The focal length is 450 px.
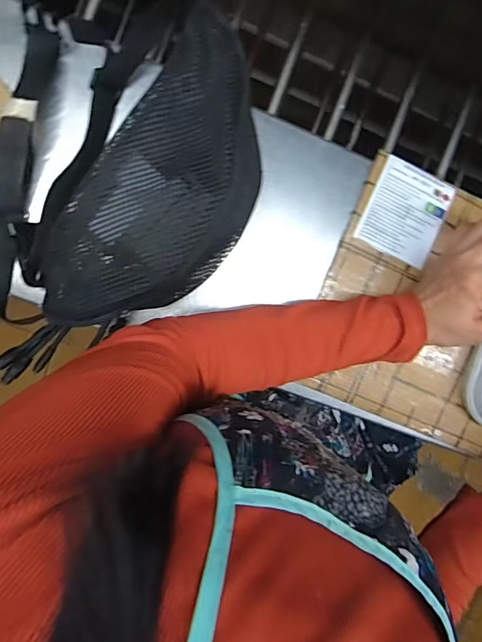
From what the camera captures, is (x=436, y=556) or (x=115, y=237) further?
(x=436, y=556)

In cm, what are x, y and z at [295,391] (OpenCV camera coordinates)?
(5.3, 6.9, 44.0)

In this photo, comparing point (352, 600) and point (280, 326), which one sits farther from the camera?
point (280, 326)

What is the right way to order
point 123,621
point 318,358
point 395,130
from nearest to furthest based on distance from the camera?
1. point 123,621
2. point 318,358
3. point 395,130

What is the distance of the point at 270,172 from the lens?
41.6 centimetres

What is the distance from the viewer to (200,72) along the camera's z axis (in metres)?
0.320

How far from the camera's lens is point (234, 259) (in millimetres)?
426

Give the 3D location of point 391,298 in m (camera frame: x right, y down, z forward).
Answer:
(0.134, -0.020, 0.398)

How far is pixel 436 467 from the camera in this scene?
1.384 meters

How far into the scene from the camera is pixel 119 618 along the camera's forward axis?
0.435ft

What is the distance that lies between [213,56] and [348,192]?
0.577 ft

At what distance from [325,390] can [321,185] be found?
0.646ft

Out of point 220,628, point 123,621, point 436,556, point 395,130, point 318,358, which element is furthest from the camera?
point 395,130

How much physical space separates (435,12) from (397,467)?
33.84 inches

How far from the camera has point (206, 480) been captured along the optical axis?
8.21 inches

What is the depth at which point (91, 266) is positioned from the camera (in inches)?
13.50

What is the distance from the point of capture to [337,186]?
42.2cm

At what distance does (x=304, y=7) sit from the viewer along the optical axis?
1.003 meters

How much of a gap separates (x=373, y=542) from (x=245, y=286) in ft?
0.833

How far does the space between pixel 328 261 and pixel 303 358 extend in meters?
0.110

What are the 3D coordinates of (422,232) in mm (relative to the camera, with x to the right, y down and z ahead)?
(174, -85, 430)

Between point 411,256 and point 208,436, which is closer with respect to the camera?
point 208,436

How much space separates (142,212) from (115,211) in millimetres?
23
